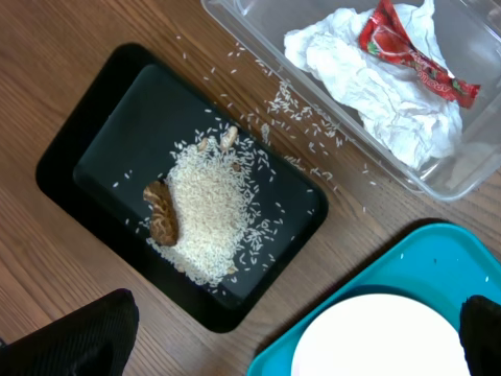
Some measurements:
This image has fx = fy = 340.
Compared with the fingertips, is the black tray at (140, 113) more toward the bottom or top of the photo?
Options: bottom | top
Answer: top
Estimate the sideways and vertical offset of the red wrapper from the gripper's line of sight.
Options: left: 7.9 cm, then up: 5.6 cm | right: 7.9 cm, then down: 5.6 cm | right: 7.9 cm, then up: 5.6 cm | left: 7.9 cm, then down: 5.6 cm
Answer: right: 7.9 cm, then up: 5.6 cm
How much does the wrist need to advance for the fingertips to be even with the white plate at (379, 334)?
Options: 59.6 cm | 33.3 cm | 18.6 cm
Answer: 18.6 cm
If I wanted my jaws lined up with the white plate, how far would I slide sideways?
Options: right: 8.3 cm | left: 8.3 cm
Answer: right: 8.3 cm
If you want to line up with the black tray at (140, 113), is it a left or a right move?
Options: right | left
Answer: left
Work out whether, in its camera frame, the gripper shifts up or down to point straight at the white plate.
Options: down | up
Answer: down
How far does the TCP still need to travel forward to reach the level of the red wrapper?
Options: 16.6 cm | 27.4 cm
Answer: 27.4 cm
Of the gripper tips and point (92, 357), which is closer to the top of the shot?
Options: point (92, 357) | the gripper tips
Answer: the gripper tips
